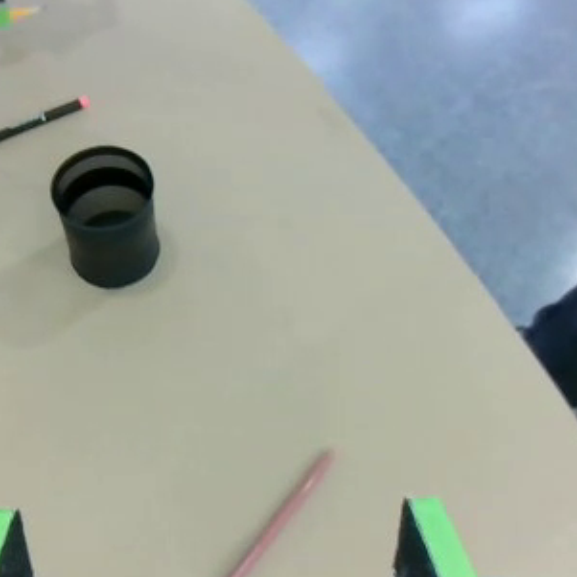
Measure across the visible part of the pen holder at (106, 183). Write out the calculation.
Real span ≈ 11.9 cm
Edges: (98, 148), (110, 286)
Apparent span = √((110 - 98)² + (286 - 148)²) = 139 px
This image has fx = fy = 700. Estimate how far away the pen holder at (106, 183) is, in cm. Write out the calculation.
Depth = focal length · real span / apparent span = 700 · 11.9 / 139 = 59.9 cm
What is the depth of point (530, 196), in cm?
182.2
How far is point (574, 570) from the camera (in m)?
0.505
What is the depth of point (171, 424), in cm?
55.9
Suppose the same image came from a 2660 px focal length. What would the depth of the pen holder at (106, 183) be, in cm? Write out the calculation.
Depth = focal length · real span / apparent span = 2660 · 11.9 / 139 = 227.7 cm
